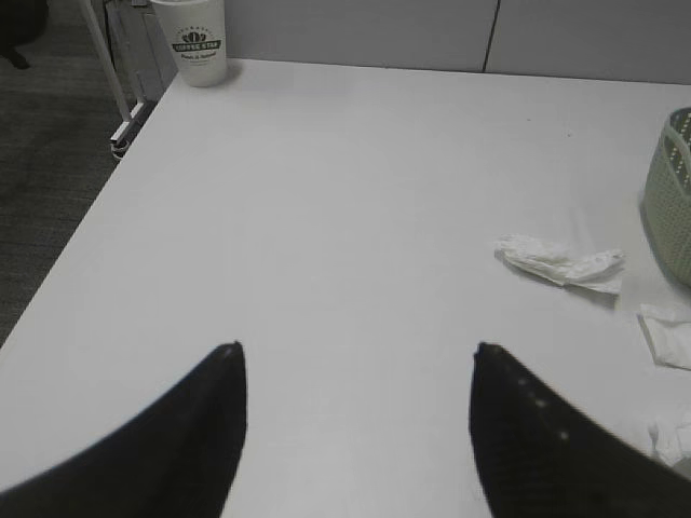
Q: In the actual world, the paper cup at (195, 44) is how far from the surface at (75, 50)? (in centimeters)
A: 166.6 centimeters
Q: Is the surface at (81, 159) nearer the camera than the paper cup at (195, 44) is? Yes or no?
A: no
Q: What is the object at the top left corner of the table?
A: It is a white paper cup with a dark coffee logo on it.
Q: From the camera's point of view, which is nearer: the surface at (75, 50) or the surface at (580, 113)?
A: the surface at (580, 113)
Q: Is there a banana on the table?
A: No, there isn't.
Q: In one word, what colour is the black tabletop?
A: White
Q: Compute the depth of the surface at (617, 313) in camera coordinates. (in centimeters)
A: 43.2 centimeters
